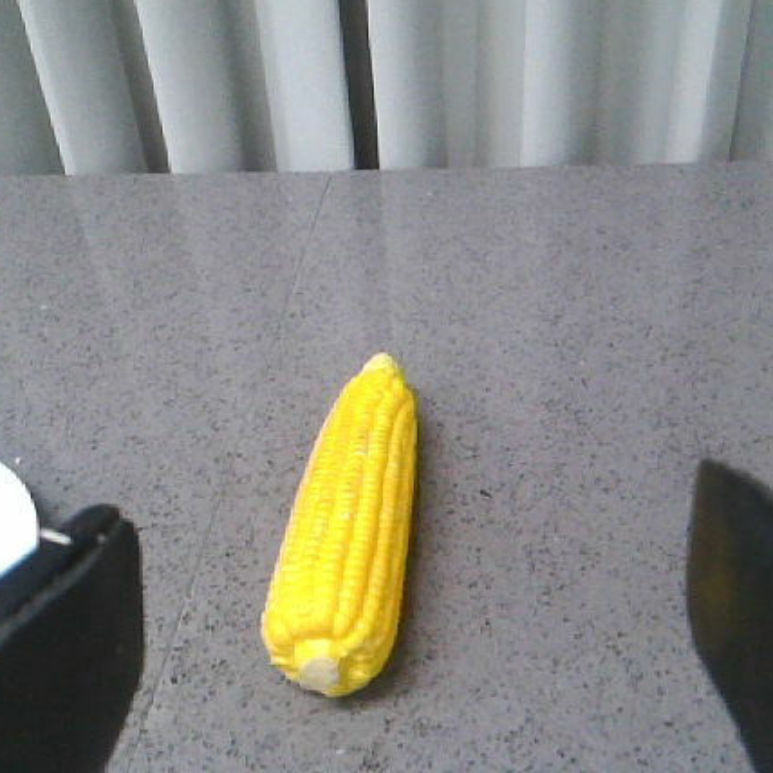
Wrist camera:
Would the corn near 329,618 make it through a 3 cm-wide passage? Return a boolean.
False

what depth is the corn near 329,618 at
I'd say 306 mm.

